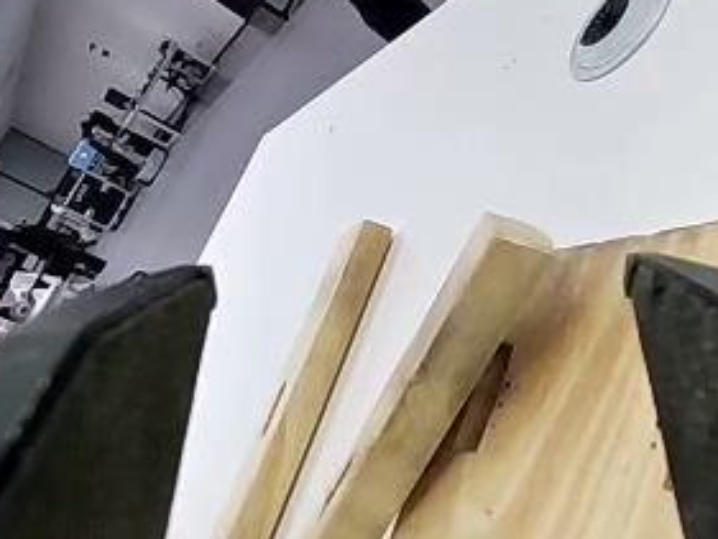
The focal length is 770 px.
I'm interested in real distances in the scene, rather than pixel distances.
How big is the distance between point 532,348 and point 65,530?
198mm

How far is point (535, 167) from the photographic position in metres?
0.36

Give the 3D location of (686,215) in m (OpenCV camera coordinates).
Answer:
(0.108, -0.017, 0.246)

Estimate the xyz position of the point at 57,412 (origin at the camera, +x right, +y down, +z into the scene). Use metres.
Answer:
(-0.024, 0.011, 0.069)

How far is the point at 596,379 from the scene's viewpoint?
0.22 m

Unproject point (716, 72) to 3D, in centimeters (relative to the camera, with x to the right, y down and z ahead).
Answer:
(13.2, -7.2, 26.9)

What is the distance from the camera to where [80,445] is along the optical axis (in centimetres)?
7.2

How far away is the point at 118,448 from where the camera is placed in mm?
80

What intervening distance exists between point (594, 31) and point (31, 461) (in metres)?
0.36

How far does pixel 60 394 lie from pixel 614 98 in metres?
0.30

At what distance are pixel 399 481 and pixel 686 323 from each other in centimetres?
19.5

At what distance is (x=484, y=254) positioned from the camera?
0.807 ft

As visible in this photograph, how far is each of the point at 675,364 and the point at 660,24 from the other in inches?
10.84

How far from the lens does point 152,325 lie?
87 mm

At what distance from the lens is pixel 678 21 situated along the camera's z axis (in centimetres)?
30.5

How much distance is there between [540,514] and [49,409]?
6.72 inches

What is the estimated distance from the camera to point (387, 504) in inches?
10.60

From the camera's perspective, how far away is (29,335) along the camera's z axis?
7.9cm
